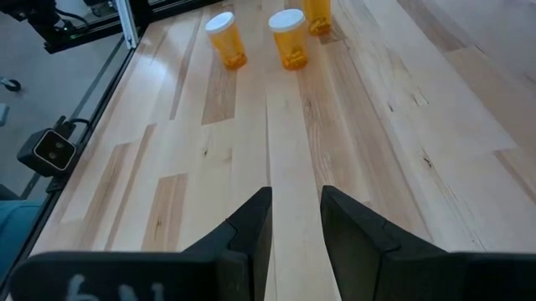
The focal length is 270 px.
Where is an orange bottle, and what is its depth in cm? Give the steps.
Position in the image: (220, 28)
Opposite edges: (216, 16), (240, 65)
Span in pixels = sqrt((240 - 216)^2 + (65 - 16)^2) = 55 px
True span: about 7.5 cm
Distance from the camera = focal length * true span / span in pixels = 270 * 7.5 / 55 = 36.8 cm
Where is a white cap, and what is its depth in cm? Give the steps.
Position in the image: (287, 19)
Opposite edges: (270, 25), (303, 14)
Span in pixels = sqrt((303 - 270)^2 + (25 - 14)^2) = 35 px
True span: about 4.3 cm
Distance from the camera = focal length * true span / span in pixels = 270 * 4.3 / 35 = 33.2 cm
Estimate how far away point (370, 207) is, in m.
0.231
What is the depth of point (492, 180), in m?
0.218
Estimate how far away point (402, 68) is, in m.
0.327
